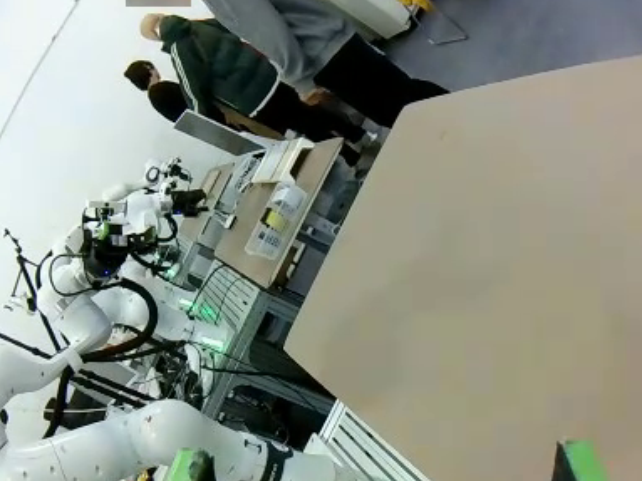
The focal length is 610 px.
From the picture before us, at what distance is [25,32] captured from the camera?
3470mm

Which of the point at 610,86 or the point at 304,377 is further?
the point at 304,377

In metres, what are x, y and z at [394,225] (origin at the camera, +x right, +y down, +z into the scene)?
(0.130, -0.027, 1.065)

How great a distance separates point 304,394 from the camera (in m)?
2.199

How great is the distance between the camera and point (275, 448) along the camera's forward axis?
1.072 m

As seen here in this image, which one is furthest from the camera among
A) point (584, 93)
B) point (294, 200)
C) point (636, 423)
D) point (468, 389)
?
point (294, 200)

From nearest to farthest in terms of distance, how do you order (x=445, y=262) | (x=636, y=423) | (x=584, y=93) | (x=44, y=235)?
1. (x=636, y=423)
2. (x=584, y=93)
3. (x=445, y=262)
4. (x=44, y=235)

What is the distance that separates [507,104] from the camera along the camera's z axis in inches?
36.42

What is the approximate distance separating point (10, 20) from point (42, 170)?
1019 millimetres

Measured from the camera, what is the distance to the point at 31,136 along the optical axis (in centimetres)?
361.5

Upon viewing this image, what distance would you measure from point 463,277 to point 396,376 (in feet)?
0.557

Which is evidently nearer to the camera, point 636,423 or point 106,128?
point 636,423

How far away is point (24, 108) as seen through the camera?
3.566 metres

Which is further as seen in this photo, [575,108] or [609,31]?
[609,31]

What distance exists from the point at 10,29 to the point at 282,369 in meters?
2.878

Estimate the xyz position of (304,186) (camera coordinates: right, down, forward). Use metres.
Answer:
(-0.062, -0.196, 2.203)

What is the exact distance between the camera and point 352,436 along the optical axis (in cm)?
113.0

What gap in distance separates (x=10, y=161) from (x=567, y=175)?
3.735 m

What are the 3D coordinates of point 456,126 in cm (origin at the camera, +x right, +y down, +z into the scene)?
(23.7, -20.4, 104.2)

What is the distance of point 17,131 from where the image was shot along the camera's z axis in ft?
11.740

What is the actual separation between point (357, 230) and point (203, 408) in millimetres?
1094

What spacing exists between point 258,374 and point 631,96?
5.430 feet

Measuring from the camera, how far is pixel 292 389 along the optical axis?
85.29 inches
